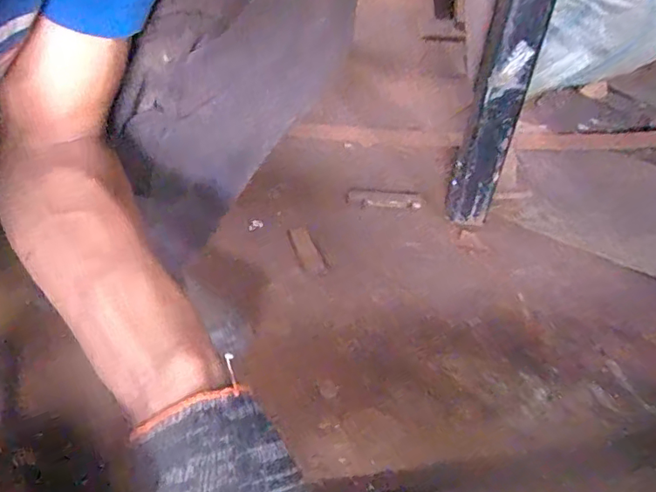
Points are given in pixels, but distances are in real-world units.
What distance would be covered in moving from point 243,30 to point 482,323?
47.1cm

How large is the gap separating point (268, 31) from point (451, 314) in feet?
1.455

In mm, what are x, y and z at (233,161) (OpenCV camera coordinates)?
(-74, -65, 404)

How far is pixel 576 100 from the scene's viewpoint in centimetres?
99.7

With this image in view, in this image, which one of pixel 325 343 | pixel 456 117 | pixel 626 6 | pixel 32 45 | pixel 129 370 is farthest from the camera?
pixel 456 117

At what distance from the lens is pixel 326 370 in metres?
0.592

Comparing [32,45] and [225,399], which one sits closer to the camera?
[225,399]

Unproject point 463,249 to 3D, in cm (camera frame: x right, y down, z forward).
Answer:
(18.6, 0.5, 72.9)

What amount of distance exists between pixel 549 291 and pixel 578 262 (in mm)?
72

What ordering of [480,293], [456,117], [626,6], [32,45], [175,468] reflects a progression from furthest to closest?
[456,117], [626,6], [480,293], [32,45], [175,468]

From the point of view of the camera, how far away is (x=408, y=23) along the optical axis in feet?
3.808

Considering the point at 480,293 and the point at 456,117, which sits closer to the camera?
the point at 480,293

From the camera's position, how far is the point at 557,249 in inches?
29.10

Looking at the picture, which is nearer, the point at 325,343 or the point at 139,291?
the point at 139,291

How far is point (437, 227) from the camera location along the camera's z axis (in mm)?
750

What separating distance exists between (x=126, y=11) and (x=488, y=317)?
53.2 centimetres

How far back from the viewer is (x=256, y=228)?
2.356 feet

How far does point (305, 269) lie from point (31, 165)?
39.3cm

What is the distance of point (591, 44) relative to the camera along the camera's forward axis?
0.926m

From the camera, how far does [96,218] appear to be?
11.74 inches

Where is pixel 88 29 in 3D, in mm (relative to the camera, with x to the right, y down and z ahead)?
(-133, -120, 285)

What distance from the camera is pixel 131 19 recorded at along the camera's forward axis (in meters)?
0.294

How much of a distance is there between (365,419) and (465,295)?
0.221m
